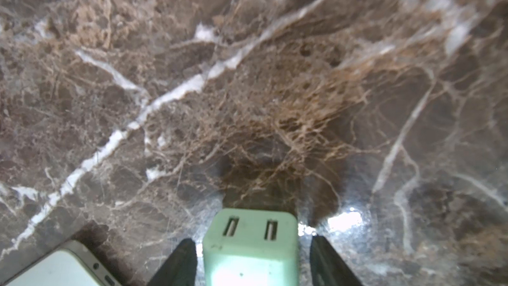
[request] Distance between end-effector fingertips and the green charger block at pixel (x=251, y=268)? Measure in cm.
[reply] About 1.3 cm
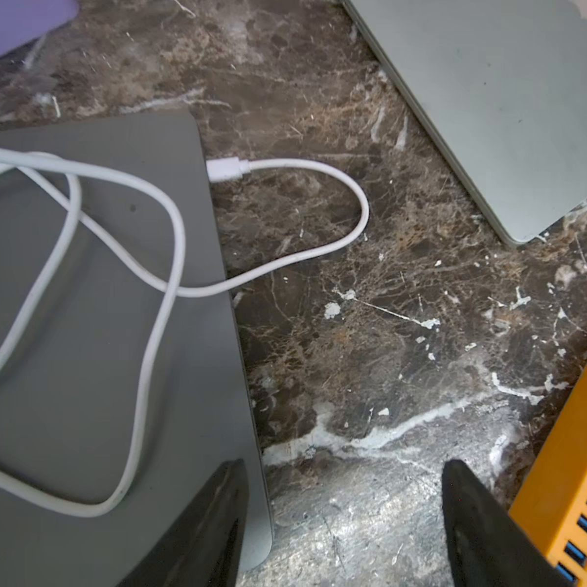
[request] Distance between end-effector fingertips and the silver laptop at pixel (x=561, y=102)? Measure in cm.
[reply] About 24.2 cm
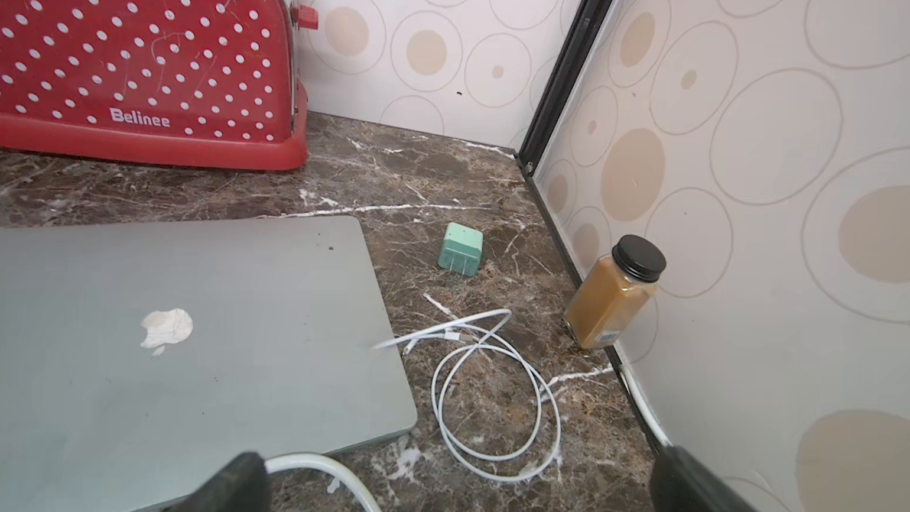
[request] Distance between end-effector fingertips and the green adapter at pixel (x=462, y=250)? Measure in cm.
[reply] About 30.7 cm
